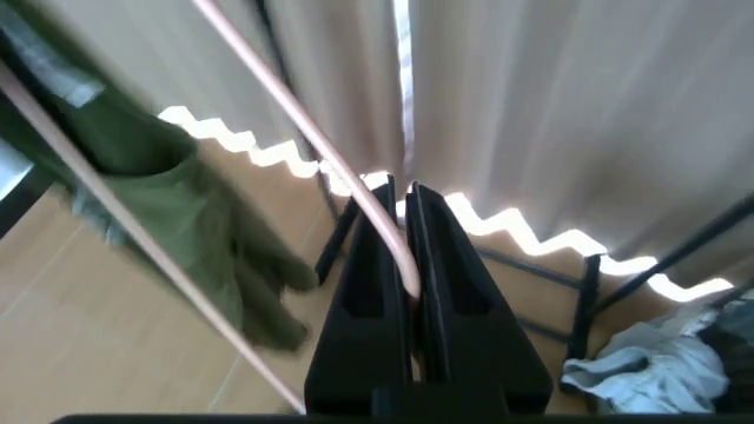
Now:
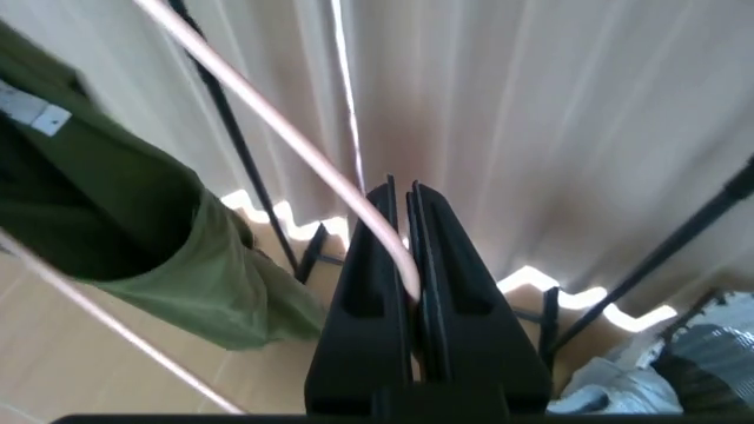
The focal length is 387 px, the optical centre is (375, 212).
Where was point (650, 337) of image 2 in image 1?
[700, 307]
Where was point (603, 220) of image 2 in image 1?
[660, 186]
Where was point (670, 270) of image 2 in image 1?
[730, 242]
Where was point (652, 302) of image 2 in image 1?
[704, 273]
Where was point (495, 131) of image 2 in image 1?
[551, 87]
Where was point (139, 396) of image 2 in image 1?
[194, 329]
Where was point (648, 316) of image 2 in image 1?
[699, 287]
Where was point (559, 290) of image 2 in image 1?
[602, 256]
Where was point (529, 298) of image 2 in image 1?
[569, 263]
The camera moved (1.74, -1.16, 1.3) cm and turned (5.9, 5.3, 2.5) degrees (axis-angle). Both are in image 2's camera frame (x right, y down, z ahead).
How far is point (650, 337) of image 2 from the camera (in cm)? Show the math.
Same point in image 1: (700, 307)
Lens distortion: small
Corrected for the turn = (700, 307) rotated by (-5.9, -5.3, -2.5) degrees = (655, 329)
Shift in y = 329 - 337 = -8 px, too small to triangulate
Estimated depth ~ 64.9 cm
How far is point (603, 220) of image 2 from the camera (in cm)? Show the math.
Same point in image 1: (660, 186)
Lens distortion: small
Corrected for the turn = (660, 186) rotated by (-5.9, -5.3, -2.5) degrees = (607, 215)
Shift in y = 215 - 220 = -5 px, too small to triangulate
Estimated depth ~ 81.8 cm
